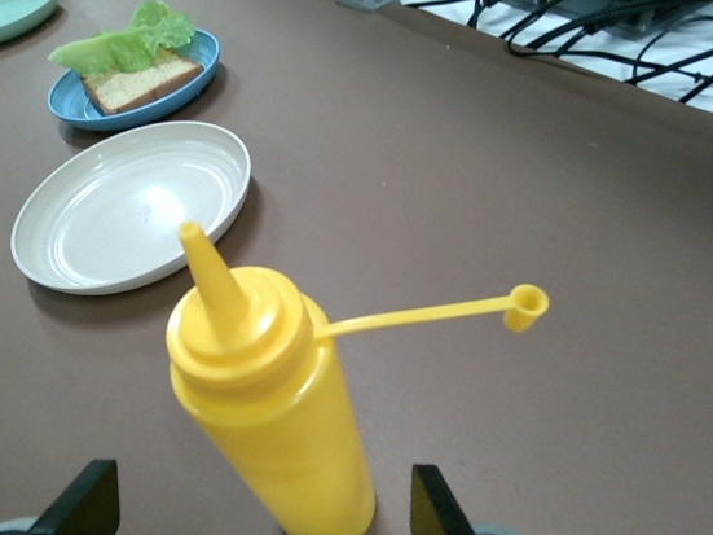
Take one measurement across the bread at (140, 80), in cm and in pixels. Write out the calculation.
Actual span ≈ 11.9 cm
Edge pixels: (91, 97), (195, 63)
Span in the image = √((195 − 91)² + (97 − 63)²) = 109 px
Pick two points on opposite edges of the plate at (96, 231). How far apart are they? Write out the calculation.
Actual span ≈ 19.6 cm
Edge pixels: (19, 266), (248, 151)
Span in the image = √((248 − 19)² + (266 − 151)²) = 256 px
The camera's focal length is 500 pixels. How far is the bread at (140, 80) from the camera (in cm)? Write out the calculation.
Distance from the camera = focal length × actual span / span in the image = 500 × 11.9 / 109 = 54.6 cm
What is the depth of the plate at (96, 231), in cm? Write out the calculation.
Distance from the camera = focal length × actual span / span in the image = 500 × 19.6 / 256 = 38.3 cm
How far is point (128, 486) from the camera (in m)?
0.27
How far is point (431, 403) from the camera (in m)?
0.26
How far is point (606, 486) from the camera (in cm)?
22.2
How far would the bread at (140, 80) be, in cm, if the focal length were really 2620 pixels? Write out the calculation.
Distance from the camera = focal length × actual span / span in the image = 2620 × 11.9 / 109 = 286.0 cm
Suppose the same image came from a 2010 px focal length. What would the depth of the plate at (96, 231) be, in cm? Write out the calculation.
Distance from the camera = focal length × actual span / span in the image = 2010 × 19.6 / 256 = 153.9 cm
